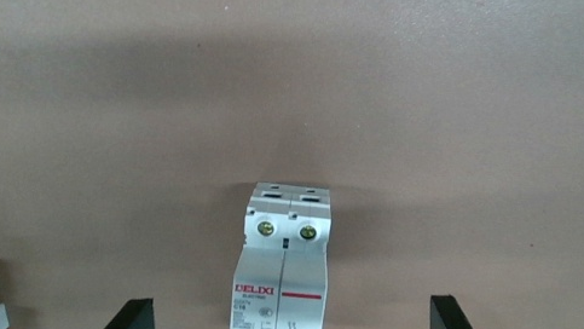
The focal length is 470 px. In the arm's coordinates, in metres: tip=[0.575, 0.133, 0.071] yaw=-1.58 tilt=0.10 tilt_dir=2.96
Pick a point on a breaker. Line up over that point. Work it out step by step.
Breaker: at (281, 275)
Where the gripper would land: (295, 278)
Error right in the image ≈ -0.006 m
Error up in the image ≈ 0.000 m
Image right, in the arm's axes = (cos(yaw), sin(yaw)) = (cos(-1.58), sin(-1.58)) = (-0.009, -1.000)
Image up, in the arm's axes = (-sin(yaw), cos(yaw)) = (1.000, -0.009)
Move = error right · image right + error up · image up = -0.006 · (-0.009, -1.000) + 0.000 · (1.000, -0.009) = (0.000, 0.006) m
Goal = tip + move = (0.575, 0.133) + (0.000, 0.006) = (0.575, 0.139) m
Distance to move = √(0.000² + 0.006²) = 0.006 m
Lined up before moving (within 0.02 m)? 0.006 < 0.02, so yes
